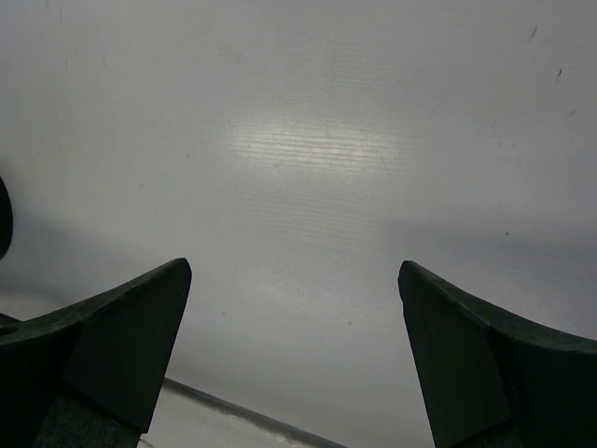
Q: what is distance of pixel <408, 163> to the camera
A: 12.3in.
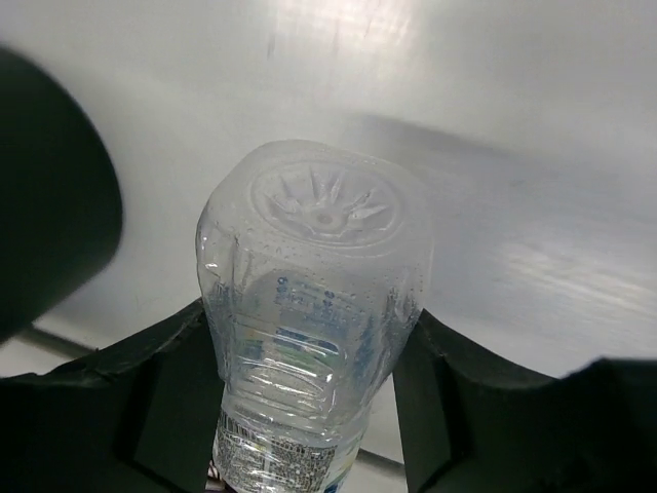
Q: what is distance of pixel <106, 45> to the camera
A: 8.3in.
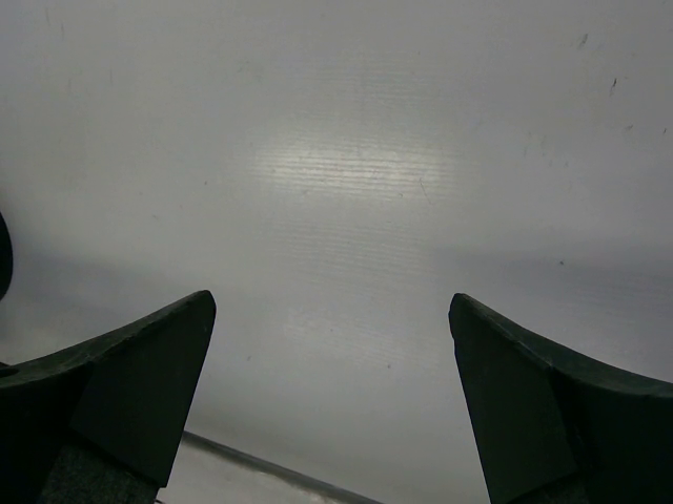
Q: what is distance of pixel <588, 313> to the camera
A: 11.5in.
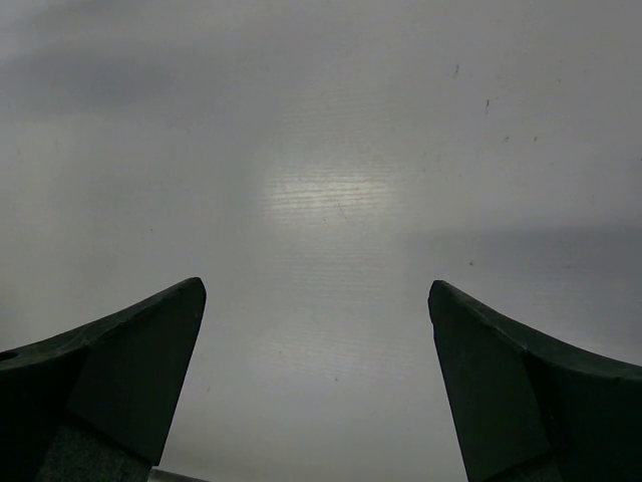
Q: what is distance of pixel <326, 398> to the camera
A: 14.5in.
